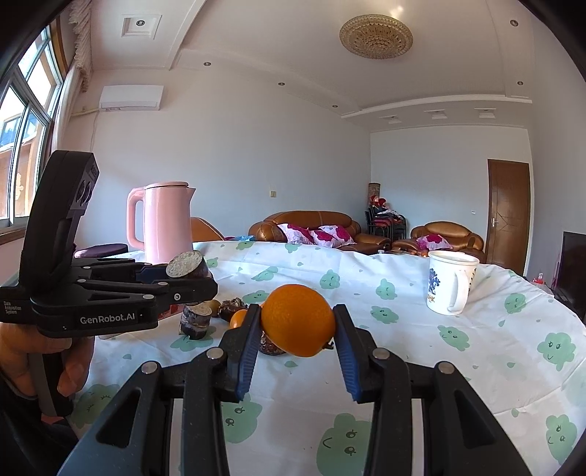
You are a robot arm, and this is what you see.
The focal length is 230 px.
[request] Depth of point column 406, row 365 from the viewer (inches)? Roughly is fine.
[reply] about 3 in
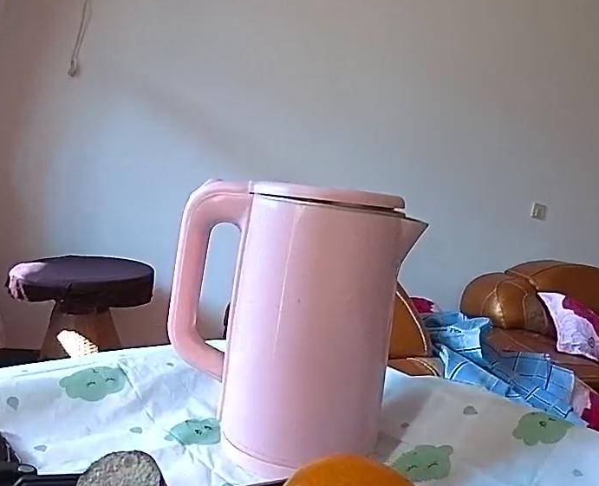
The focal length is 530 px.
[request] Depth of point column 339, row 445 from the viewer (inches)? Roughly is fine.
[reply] about 16 in
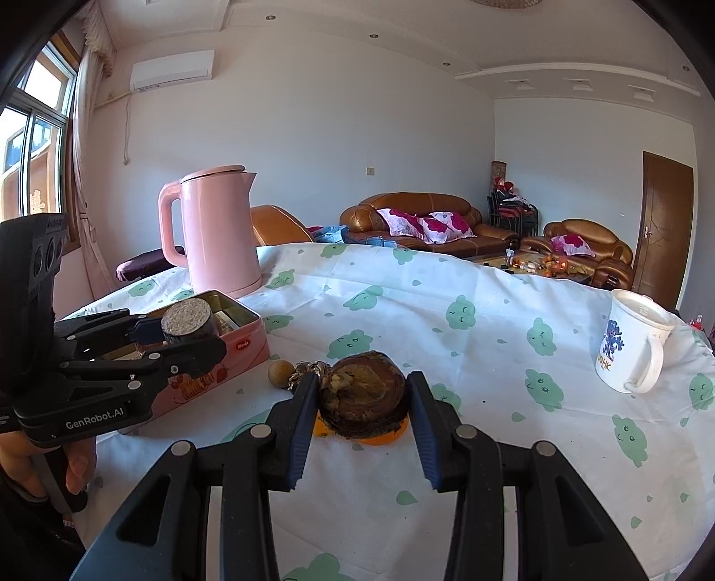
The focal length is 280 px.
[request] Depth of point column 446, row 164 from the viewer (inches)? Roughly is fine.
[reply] about 131 in
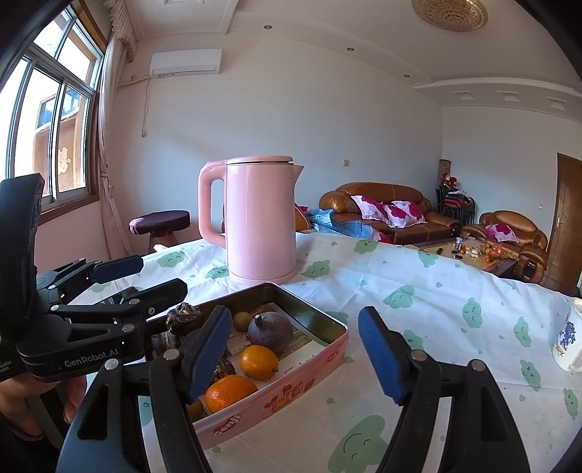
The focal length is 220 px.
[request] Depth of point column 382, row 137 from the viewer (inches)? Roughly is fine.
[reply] about 115 in
